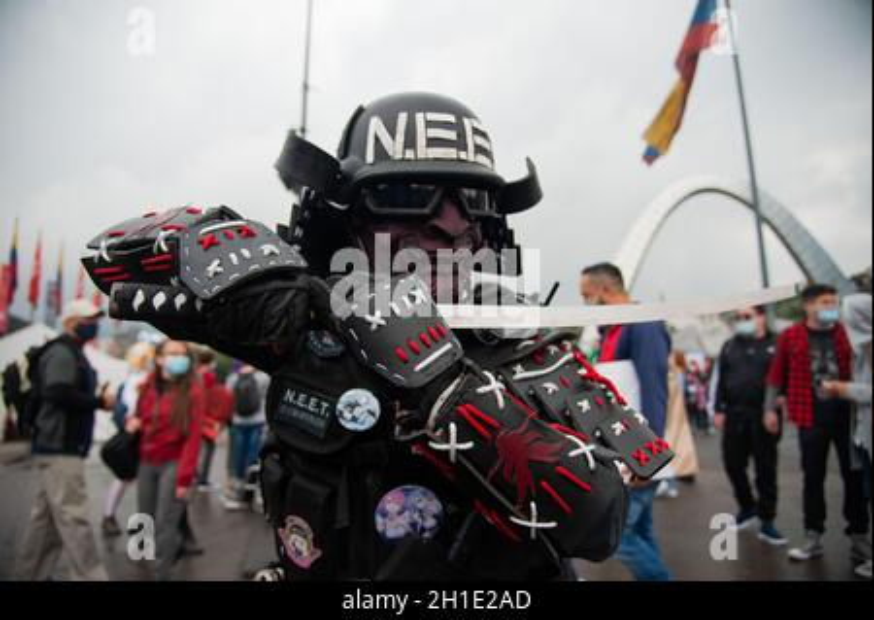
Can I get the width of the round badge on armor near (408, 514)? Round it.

For the round badge on armor near (408, 514), the width is 8 cm.

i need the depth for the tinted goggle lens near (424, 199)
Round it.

The camera sees the tinted goggle lens near (424, 199) at a depth of 91 cm.

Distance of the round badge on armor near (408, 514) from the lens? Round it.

The round badge on armor near (408, 514) appears at a camera distance of 87 cm.

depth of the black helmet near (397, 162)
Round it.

Along the camera's viewing axis, the black helmet near (397, 162) is 90 cm out.

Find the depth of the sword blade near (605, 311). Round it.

The sword blade near (605, 311) sits 86 cm from the camera.

